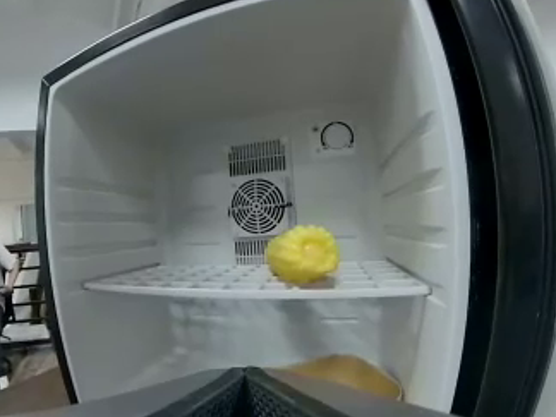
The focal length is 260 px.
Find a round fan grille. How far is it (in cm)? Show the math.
Location: (259, 205)
Opposite edges: (239, 187), (277, 225)
Size in the image = √((277 − 239)² + (225 − 187)²) = 54 px
True size ≈ 8.2 cm
Distance from the camera = focal length × true size ÷ size in the image = 260 × 8.2 ÷ 54 = 39.5 cm
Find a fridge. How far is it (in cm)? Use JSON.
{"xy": [374, 102], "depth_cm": 29.8}
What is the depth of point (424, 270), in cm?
18.7
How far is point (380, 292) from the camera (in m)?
0.188
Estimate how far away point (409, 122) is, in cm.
19.5
